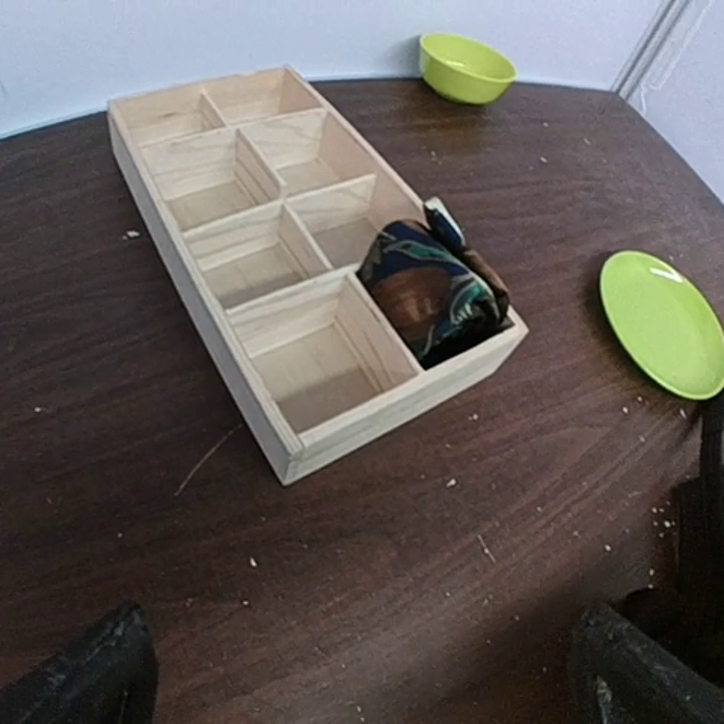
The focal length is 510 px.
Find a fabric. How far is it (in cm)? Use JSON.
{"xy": [433, 287], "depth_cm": 25.2}
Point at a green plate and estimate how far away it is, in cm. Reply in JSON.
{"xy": [665, 323], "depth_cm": 39.9}
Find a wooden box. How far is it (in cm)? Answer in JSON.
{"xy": [263, 196], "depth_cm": 33.7}
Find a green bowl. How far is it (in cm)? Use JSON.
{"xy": [468, 82], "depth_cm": 46.1}
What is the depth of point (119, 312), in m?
0.298
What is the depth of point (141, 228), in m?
0.333
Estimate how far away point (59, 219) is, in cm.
32.3
